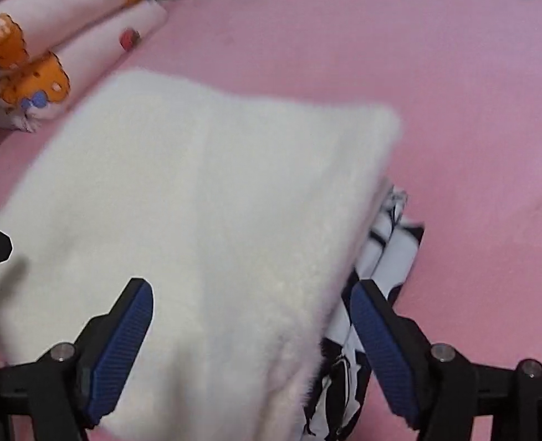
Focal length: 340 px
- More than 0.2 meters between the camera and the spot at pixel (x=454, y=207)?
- yes
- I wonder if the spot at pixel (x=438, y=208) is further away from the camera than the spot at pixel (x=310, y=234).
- yes
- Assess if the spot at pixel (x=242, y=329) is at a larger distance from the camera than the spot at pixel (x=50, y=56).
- no
